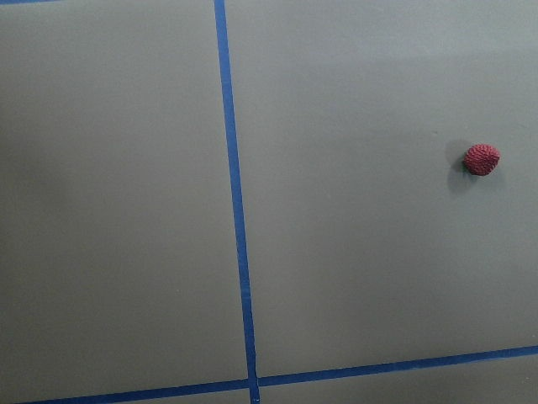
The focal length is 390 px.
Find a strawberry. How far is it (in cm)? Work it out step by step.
Location: (481, 159)
Endpoints: (465, 152), (495, 167)
Size in the image = sqrt((495 - 465)^2 + (167 - 152)^2) = 34 px
True size ≈ 3.1 cm
Depth = focal length * true size / size in the image = 390 * 3.1 / 34 = 35.6 cm
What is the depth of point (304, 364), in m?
0.396
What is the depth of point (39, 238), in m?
0.373
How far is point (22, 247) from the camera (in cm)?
37.3
